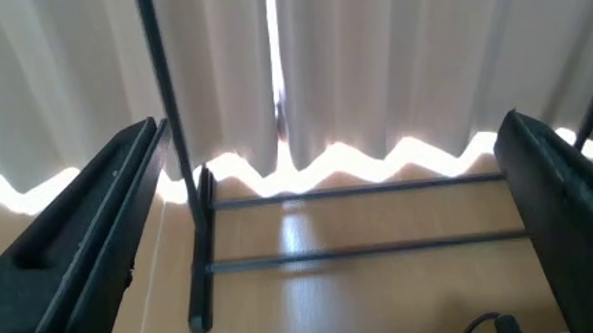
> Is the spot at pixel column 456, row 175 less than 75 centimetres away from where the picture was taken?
no
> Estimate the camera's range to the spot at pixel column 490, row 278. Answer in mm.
approximately 877 millimetres
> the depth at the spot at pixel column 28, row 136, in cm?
approximately 97.9 centimetres
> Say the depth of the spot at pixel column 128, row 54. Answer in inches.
approximately 34.0 inches
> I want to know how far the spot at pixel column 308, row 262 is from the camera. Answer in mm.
approximately 922 millimetres
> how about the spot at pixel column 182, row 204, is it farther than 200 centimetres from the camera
no
